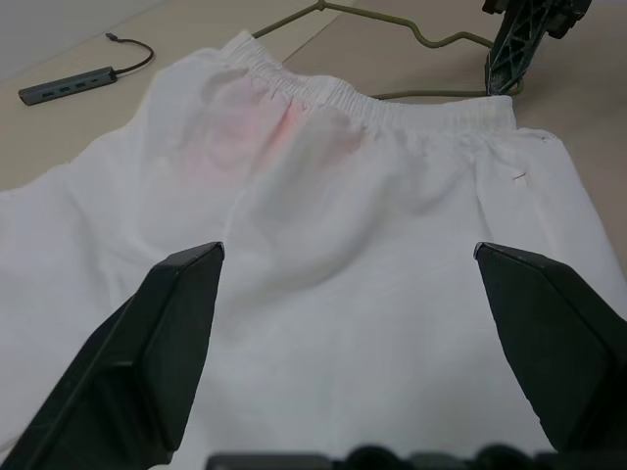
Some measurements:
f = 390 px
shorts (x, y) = (323, 177)
